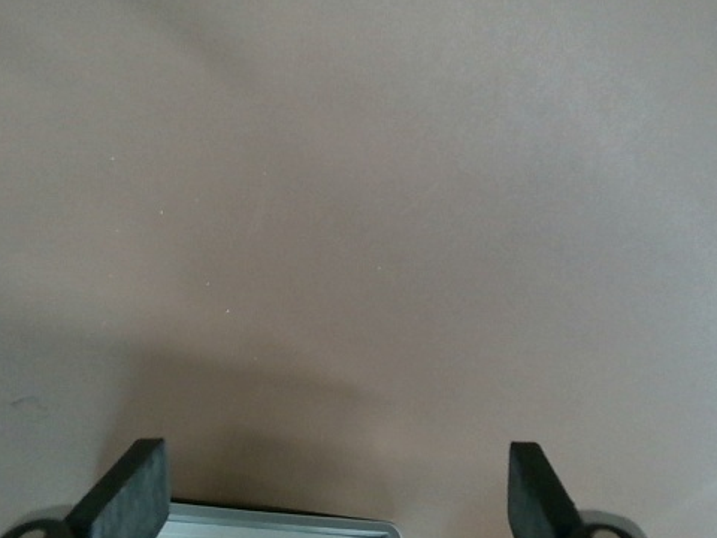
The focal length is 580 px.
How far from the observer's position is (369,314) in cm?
42.1

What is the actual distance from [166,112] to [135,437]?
0.270 metres

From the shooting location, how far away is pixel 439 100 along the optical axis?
338 mm

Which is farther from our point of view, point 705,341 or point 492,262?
point 705,341

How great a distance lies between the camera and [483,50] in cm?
32.5

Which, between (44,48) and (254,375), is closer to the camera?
(44,48)

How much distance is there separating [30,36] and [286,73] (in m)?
0.133

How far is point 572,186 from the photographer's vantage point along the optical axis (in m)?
0.377

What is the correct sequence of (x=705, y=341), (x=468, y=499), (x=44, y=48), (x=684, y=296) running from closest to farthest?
(x=44, y=48) < (x=684, y=296) < (x=705, y=341) < (x=468, y=499)

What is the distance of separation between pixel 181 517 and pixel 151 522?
0.398 metres

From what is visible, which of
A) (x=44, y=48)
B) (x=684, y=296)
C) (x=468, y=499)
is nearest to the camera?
(x=44, y=48)

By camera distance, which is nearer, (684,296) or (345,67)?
(345,67)

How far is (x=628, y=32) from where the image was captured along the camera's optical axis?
1.068ft

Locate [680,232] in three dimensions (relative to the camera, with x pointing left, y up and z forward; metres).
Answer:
(-0.231, 0.026, 0.406)

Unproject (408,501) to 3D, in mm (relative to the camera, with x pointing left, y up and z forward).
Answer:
(-47, -218, 546)

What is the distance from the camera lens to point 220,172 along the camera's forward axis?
351 millimetres

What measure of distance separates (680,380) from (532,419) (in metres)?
0.131

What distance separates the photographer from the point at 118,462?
13.9 cm

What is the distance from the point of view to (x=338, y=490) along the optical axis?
52.8 centimetres

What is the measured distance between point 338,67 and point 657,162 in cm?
21.9

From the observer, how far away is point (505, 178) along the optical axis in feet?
1.215

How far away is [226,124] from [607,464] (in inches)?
18.19

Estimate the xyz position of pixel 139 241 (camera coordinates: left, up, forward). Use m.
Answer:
(0.139, 0.018, 0.372)
